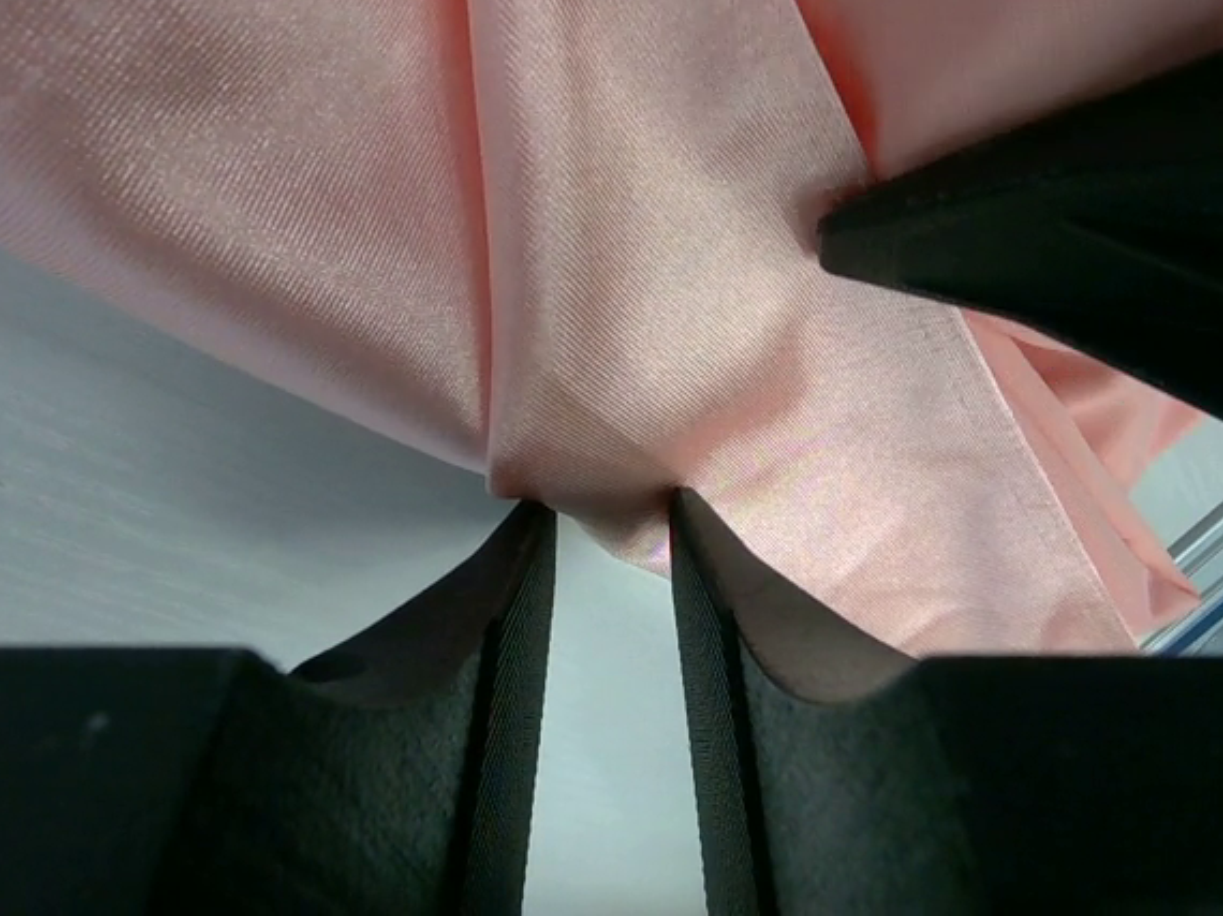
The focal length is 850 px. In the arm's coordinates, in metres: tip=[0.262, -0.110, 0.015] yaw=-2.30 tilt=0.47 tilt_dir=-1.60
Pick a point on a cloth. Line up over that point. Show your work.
Cloth: pixel (481, 166)
Where the gripper would land: (609, 508)
Error right in the image ≈ -0.019 m
Error up in the image ≈ 0.065 m
Image right, in the arm's axes = (cos(yaw), sin(yaw)) = (cos(-2.30), sin(-2.30)) = (-0.666, -0.746)
Image up, in the arm's axes = (-sin(yaw), cos(yaw)) = (0.746, -0.666)
Move = error right × image right + error up × image up = -0.019 × (-0.666, -0.746) + 0.065 × (0.746, -0.666) = (0.061, -0.029) m
Goal = tip + move = (0.262, -0.110) + (0.061, -0.029) = (0.323, -0.139) m
Distance to move = √(0.061² + (-0.029)²) = 0.068 m
Lined up to begin with (within 0.02 m)? 0.068 ≥ 0.02, so no
